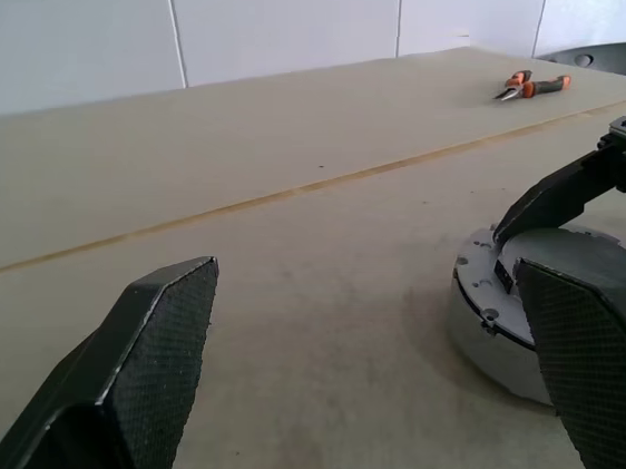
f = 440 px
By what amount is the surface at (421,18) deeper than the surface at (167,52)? 16.2 cm
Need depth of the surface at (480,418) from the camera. 16.9 cm
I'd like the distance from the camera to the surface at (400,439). 16.3 cm
